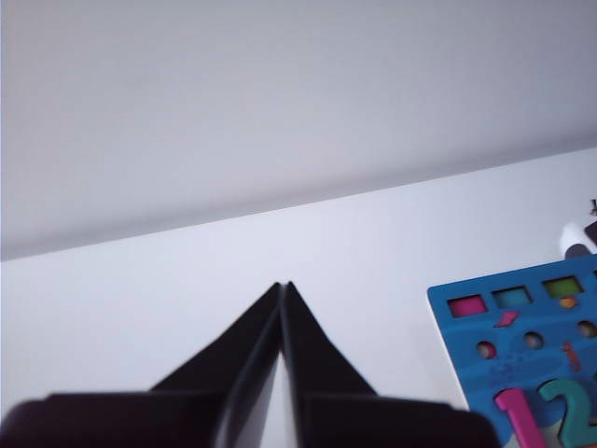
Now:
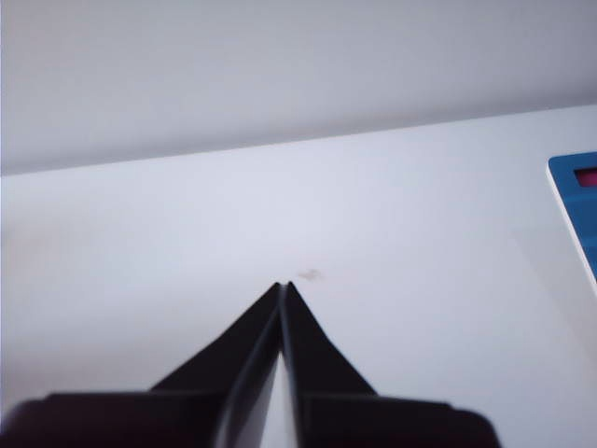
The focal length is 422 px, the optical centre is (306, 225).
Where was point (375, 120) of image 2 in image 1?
[277, 195]
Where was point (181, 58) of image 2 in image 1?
[72, 159]
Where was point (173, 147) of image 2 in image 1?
[73, 237]
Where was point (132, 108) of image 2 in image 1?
[23, 207]
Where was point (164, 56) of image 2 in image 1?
[53, 158]
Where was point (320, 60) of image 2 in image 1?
[217, 151]
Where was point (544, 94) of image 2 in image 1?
[421, 163]
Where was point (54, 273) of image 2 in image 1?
out of view
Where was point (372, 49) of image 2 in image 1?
[266, 139]
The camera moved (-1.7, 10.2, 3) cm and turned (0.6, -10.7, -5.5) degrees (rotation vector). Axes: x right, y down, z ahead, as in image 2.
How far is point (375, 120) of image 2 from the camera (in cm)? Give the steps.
Same point in image 1: (277, 195)
Lens distortion: small
With the camera's turn undone = (277, 195) rotated by (-0.6, 10.7, 5.5) degrees = (359, 200)
Shift in y = 200 - 120 = 80 px
Pixels from centre = 200 - 225 = -25 px
Depth = (focal length · move down - pixels from centre · move ahead) / shift = (422 · 10.2 - (-25) · 3) / 80 = (4304.4 - (-75)) / 80 = 4379.4 / 80 = 54.7 cm
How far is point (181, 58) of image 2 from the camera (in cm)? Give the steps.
Same point in image 1: (72, 159)
Lens distortion: small
With the camera's turn undone = (72, 159) rotated by (-0.6, 10.7, 5.5) degrees = (173, 152)
Shift in y = 152 - 58 = 94 px
Pixels from centre = 152 - 225 = -73 px
Depth = (focal length · move down - pixels from centre · move ahead) / shift = (422 · 10.2 - (-73) · 3) / 94 = (4304.4 - (-219)) / 94 = 4523.4 / 94 = 48.1 cm
